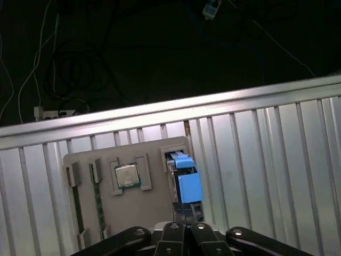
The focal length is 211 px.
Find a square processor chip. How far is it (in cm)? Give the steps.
Location: (127, 175)
Opposite edges: (125, 165), (129, 186)
Size in the image = √((129 - 125)² + (186 - 165)²) = 21 px
Actual size ≈ 3.5 cm
Distance = focal length × actual size / size in the image = 211 × 3.5 / 21 = 35.2 cm
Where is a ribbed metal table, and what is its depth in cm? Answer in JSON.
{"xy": [267, 154], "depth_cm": 36.3}
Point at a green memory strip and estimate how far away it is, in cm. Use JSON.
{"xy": [98, 200], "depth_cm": 32.7}
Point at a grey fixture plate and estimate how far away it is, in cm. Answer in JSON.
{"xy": [150, 210], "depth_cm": 34.5}
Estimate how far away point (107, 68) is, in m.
1.172
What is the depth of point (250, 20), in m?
1.196
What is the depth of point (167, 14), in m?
1.175
